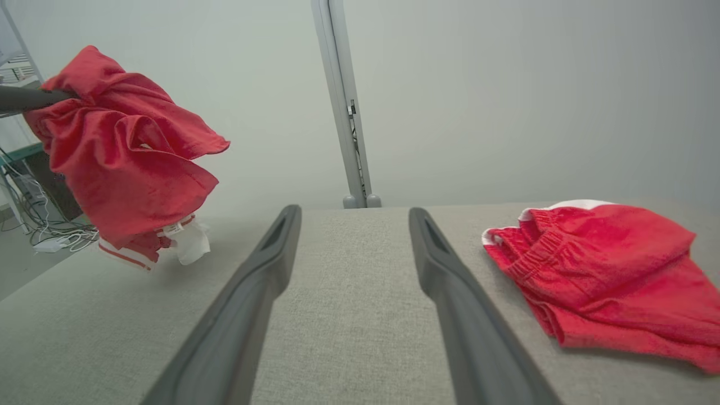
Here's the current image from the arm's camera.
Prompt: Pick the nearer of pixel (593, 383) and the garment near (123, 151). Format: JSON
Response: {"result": "pixel (593, 383)"}

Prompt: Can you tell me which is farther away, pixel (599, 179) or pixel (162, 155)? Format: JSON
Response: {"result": "pixel (599, 179)"}

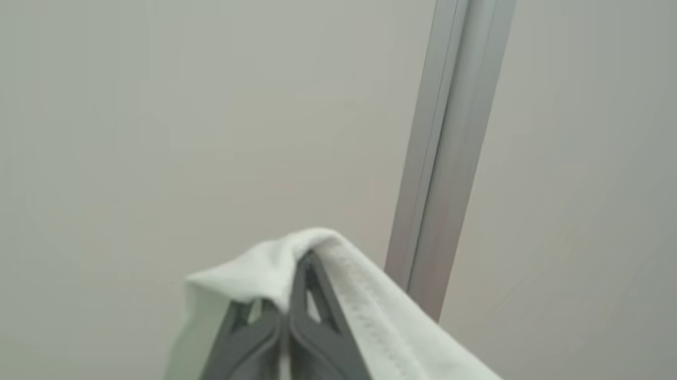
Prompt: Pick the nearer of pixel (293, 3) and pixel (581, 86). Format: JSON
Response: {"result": "pixel (293, 3)"}

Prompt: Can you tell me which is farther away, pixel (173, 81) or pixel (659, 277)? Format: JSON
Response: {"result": "pixel (659, 277)"}

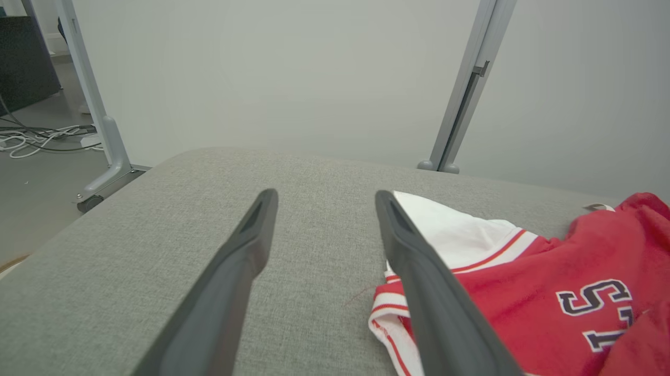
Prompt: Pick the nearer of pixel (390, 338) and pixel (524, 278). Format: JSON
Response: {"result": "pixel (390, 338)"}

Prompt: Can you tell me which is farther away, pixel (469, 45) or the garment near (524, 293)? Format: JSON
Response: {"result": "pixel (469, 45)"}

